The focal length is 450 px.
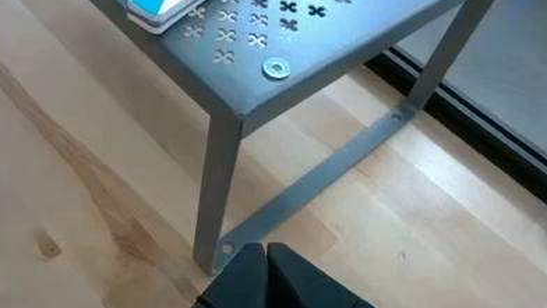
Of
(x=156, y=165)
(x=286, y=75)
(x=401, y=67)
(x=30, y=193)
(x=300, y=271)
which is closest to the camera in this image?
(x=300, y=271)

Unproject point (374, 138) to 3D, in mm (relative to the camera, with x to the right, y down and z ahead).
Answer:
(72, -10, 338)

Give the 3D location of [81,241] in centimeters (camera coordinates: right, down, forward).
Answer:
(-10.9, 5.0, 24.5)

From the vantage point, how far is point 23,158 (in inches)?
10.58

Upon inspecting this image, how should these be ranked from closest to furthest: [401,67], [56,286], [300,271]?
[300,271]
[56,286]
[401,67]

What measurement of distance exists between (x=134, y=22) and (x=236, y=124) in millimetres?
53

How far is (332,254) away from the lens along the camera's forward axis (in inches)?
10.78

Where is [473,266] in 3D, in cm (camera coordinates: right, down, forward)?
(12.4, 7.1, 28.9)

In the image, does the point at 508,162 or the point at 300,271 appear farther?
the point at 508,162

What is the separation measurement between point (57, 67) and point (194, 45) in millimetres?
208

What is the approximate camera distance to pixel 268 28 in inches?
6.69

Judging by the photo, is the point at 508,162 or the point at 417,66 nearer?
the point at 508,162

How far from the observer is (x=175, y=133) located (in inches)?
12.01

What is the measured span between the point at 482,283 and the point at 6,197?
0.953ft

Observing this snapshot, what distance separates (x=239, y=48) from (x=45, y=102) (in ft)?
0.649

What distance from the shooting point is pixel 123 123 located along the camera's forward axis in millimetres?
301

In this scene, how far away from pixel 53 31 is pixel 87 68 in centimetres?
4.9

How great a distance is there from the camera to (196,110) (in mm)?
320

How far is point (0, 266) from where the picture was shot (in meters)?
0.226

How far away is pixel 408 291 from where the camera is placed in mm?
269

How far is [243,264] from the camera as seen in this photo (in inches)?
3.53

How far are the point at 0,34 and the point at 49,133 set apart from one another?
4.16 inches
